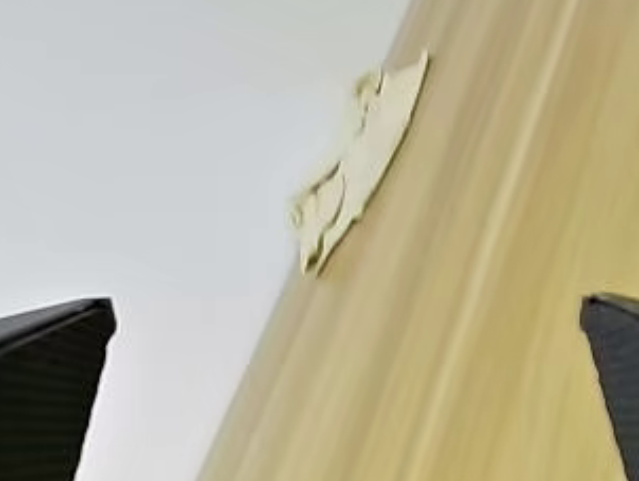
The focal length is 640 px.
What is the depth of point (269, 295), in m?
0.633
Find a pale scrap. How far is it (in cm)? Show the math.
Pixel: (352, 164)
Opposite edges: (298, 266), (405, 67)
Span in pixels = sqrt((405 - 298)**2 + (266 - 67)**2) = 226 px
Actual span ~ 22.7 cm
Depth = focal length * actual span / span in pixels = 640 * 22.7 / 226 = 64.3 cm
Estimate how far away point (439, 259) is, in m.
0.373
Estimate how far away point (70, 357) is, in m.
0.085
